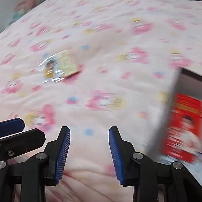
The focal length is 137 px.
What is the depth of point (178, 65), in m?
0.359
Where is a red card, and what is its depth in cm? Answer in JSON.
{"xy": [183, 127], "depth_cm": 21.8}
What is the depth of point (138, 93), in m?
0.333
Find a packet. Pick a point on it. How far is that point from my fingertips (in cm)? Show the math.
Where the fingertips would meet: at (90, 131), depth ~ 12.9 cm
Packet: at (61, 67), depth ~ 43.2 cm
Ahead = object depth - fingertip depth = 43.2 - 12.9 = 30.3 cm
Right of the fingertips ~ -9.2 cm
Down from the fingertips ~ -12.3 cm
Total distance = sqrt(ahead**2 + right**2 + down**2) = sqrt(30.3**2 + (-9.2)**2 + (-12.3)**2) = 34.0 cm
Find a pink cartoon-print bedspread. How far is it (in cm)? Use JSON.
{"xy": [113, 36], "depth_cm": 45.4}
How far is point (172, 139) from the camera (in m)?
0.211
